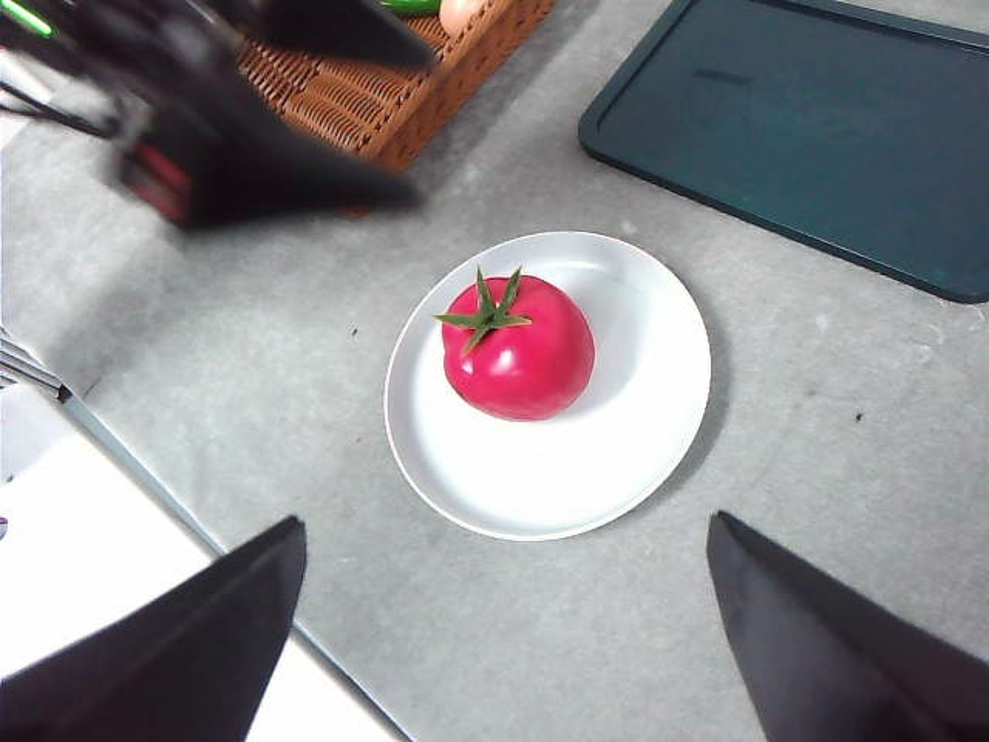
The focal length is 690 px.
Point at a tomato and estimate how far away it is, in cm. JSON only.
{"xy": [516, 336], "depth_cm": 34.2}
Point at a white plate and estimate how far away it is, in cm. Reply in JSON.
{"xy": [558, 478], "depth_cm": 37.3}
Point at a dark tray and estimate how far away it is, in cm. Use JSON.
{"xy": [822, 119], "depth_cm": 41.3}
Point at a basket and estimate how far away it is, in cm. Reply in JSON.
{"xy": [345, 112], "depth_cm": 54.5}
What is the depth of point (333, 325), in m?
0.470
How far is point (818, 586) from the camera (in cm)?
9.3
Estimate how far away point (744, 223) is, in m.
0.406
